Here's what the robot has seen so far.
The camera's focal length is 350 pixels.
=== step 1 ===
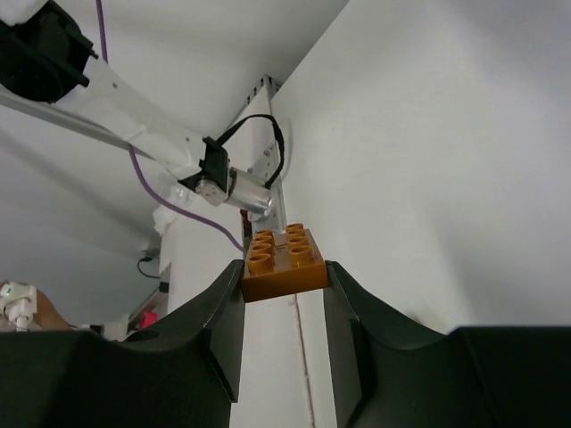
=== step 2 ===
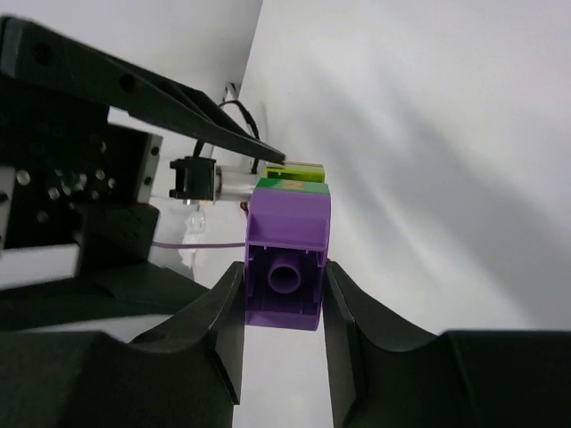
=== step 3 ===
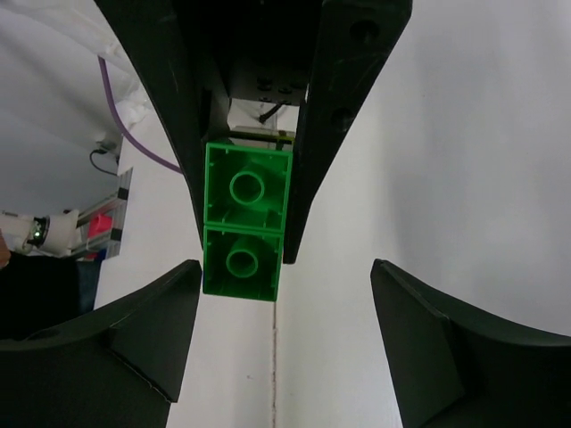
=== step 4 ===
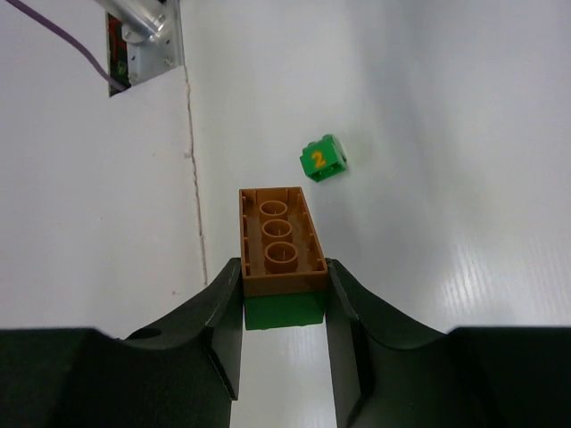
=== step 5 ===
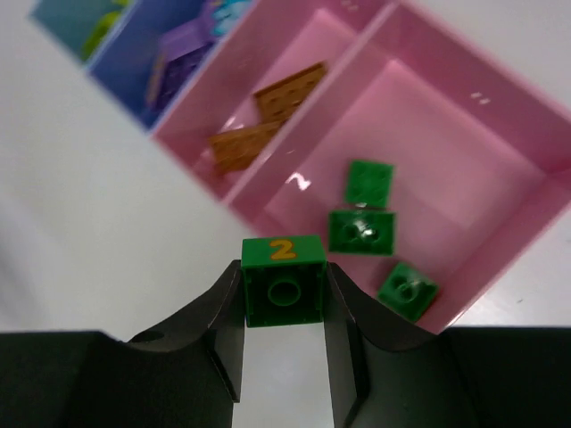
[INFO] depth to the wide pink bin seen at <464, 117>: 26 centimeters
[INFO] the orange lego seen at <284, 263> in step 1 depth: 14 centimeters
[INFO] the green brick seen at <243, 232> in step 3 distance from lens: 14 centimeters
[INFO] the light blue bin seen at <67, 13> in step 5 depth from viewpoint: 29 centimeters
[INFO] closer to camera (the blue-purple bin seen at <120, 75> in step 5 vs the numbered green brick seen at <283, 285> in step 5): The numbered green brick
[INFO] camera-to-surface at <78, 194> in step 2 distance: 19 centimeters
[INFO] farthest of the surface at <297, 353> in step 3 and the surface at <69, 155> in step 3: The surface at <69, 155> in step 3
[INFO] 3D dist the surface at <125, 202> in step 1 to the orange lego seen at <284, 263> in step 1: 123 centimeters
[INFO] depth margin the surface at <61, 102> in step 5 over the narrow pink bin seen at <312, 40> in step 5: 6 centimeters
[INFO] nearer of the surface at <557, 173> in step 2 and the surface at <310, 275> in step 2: The surface at <310, 275> in step 2
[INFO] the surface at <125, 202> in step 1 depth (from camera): 122 centimeters
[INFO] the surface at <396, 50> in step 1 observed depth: 48 centimeters
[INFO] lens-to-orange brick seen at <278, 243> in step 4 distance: 14 centimeters
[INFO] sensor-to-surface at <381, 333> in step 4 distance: 7 centimeters
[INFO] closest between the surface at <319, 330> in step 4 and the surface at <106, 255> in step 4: The surface at <319, 330> in step 4
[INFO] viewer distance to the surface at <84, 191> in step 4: 49 centimeters
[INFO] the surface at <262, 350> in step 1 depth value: 53 centimeters
